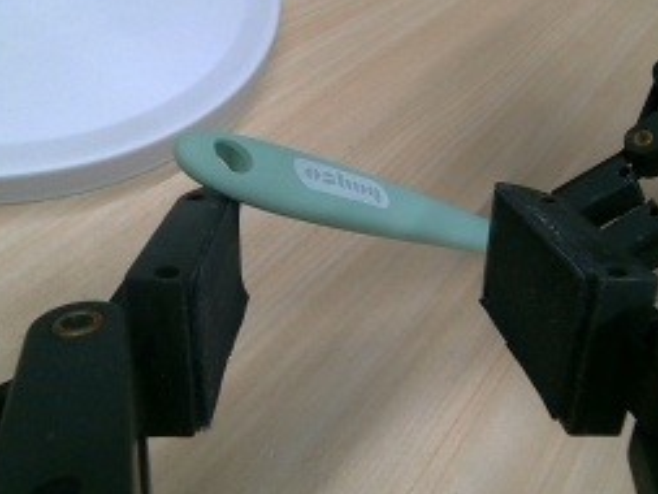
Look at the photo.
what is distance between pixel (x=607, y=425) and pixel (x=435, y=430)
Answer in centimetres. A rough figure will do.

About 9 cm.

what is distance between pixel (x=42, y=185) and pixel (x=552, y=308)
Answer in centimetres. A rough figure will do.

About 14 cm.

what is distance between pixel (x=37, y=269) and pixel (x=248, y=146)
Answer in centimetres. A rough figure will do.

About 9 cm.

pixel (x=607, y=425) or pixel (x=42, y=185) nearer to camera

Pixel (x=607, y=425).

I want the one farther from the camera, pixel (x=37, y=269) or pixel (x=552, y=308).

Pixel (x=37, y=269).

